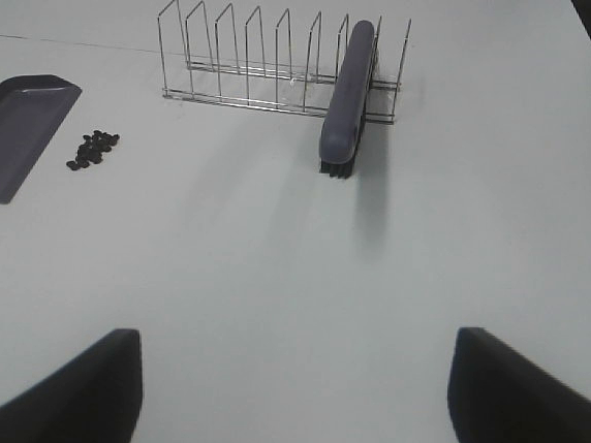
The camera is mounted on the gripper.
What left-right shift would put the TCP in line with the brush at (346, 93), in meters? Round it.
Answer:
0.05 m to the right.
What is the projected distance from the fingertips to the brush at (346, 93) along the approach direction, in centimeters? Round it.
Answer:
37 cm.
